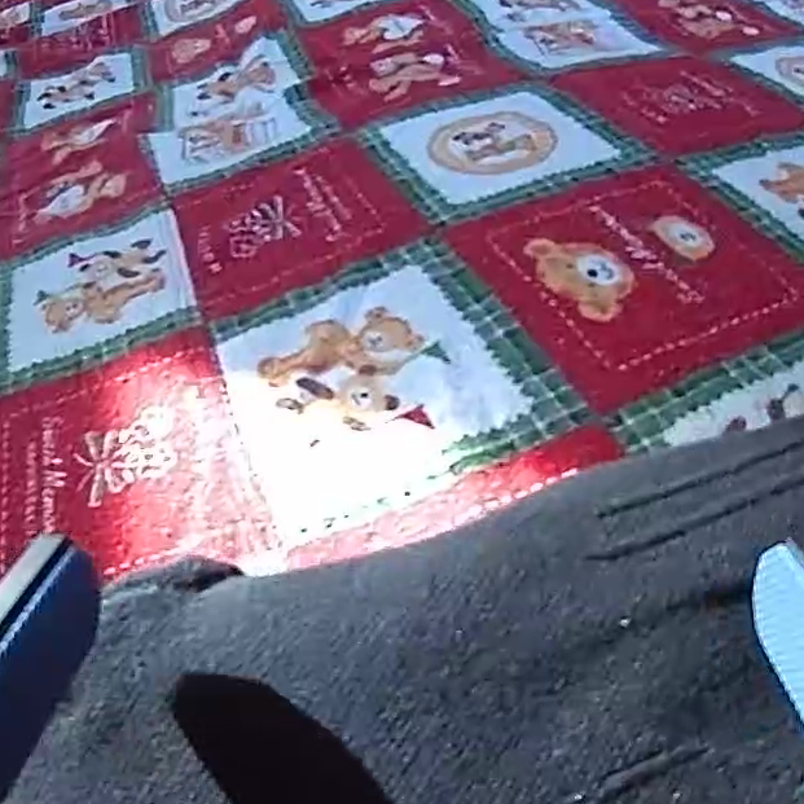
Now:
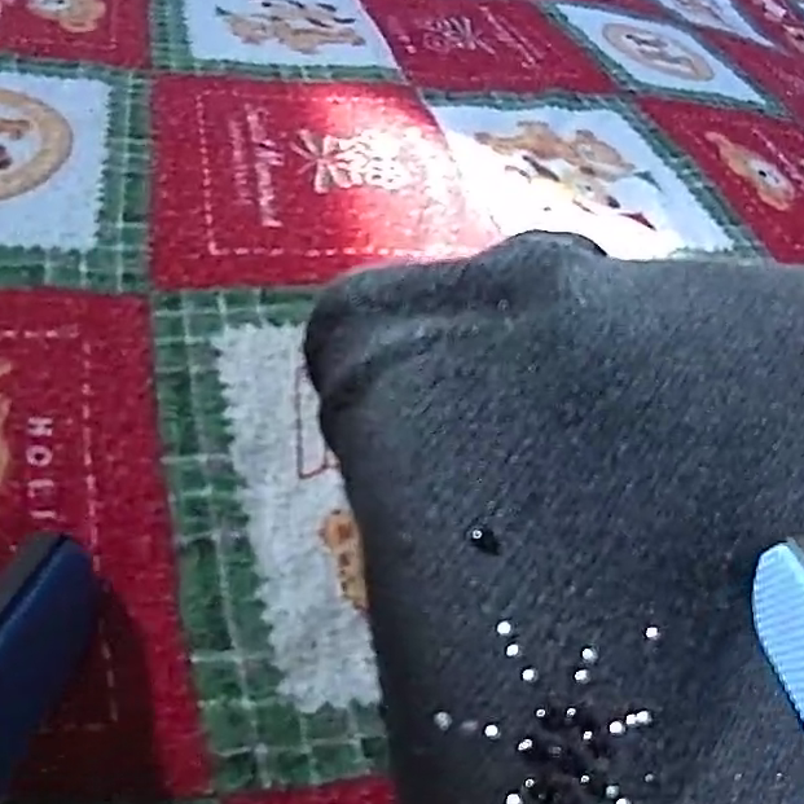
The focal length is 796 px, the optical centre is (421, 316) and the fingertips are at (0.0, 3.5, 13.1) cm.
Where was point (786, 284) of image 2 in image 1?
[385, 578]
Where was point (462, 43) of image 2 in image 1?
[270, 234]
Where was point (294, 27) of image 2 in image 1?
[105, 289]
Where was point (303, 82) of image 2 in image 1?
[100, 364]
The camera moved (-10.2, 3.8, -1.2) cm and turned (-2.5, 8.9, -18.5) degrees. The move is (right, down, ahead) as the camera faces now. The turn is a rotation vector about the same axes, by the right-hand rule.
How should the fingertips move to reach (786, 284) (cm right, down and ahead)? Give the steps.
Match in image 1: (385, 578)
Lens distortion: noticeable, but triangulation still works here
With the camera's turn undone = (385, 578) rotated by (2.5, -8.9, 18.5) degrees = (185, 502)
Disparity in x = 185 - 786 = -601 px
Pixels from centre = 185 - 421 = -236 px
Depth = (focal length * move right - pixels from centre * move ahead) / disparity = (796 * (-10.2) - (-236) * (-1.2)) / (-601) = (-8119.2 - 283.2) / (-601) = -8402.4 / (-601) = 14.0 cm
Right of the camera: about 6.9 cm
Down from the camera: about -0.6 cm
Offset = (right, down, depth) - fingertips = (6.9, -0.6, 14.0) - (0.0, 3.5, 13.1) = (6.9, -4.1, 0.9) cm
Between the fingers? no
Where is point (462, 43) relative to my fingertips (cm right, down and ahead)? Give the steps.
Match in image 1: (270, 234)
Lens distortion: small
With the camera's turn undone = (270, 234) rotated by (2.5, -8.9, 18.5) degrees = (180, 129)
Disparity in x = 180 - 462 = -282 px
Pixels from centre = 180 - 421 = -241 px
Depth = (focal length * move right - pixels from centre * move ahead) / disparity = (796 * (-10.2) - (-241) * (-1.2)) / (-282) = (-8119.2 - 289.2) / (-282) = -8408.4 / (-282) = 29.8 cm
Right of the camera: about 1.6 cm
Down from the camera: about -10.7 cm
Offset = (right, down, depth) - fingertips = (1.6, -10.7, 29.8) - (0.0, 3.5, 13.1) = (1.6, -14.2, 16.7) cm
Between the fingers? no
